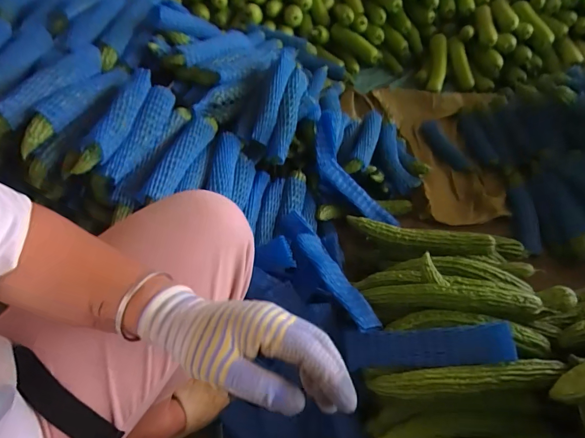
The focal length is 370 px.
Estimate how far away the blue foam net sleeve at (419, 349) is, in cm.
55.6
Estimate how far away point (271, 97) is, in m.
0.836
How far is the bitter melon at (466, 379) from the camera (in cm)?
53.1
